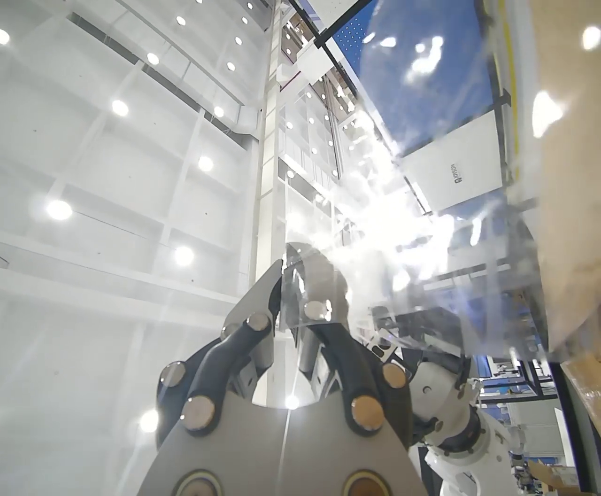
> Guess how far the spot at pixel (305, 14) is from the lens. No need to be exact. Spell it out.
Five feet
> Guess how far the spot at pixel (341, 42) is from the lens. No need to be exact. Spell it out.
Five feet
> Calculate the distance from the spot at pixel (341, 42) to the spot at pixel (305, 14). No need to be exact. Spell it out.
One foot
